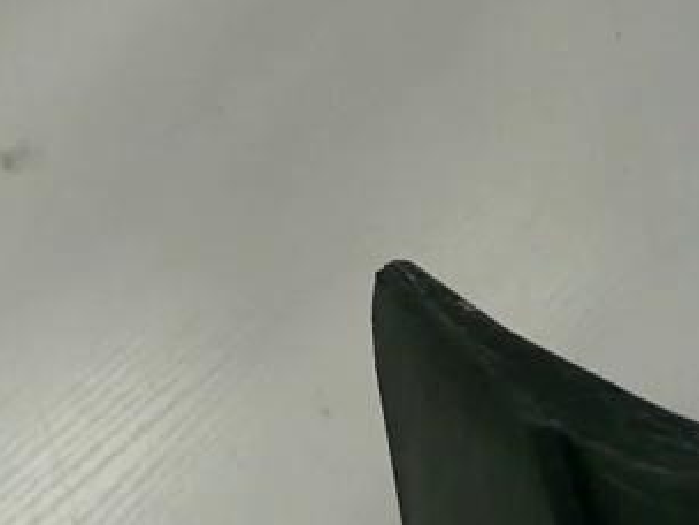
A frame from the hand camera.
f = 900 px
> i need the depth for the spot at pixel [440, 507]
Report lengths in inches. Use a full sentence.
The distance between the lens and the spot at pixel [440, 507] is 4.5 in.
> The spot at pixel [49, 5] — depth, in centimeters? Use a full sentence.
From the lens, the spot at pixel [49, 5] is about 40.9 cm away.
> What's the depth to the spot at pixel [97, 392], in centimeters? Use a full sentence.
The spot at pixel [97, 392] has a depth from the camera of 35.7 cm.
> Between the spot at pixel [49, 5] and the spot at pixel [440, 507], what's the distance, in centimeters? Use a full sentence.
The 3D distance between the spot at pixel [49, 5] and the spot at pixel [440, 507] comes to 36.5 cm.
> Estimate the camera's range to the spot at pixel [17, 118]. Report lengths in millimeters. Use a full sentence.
From the lens, the spot at pixel [17, 118] is about 392 mm away.
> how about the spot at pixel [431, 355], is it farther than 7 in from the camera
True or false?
false
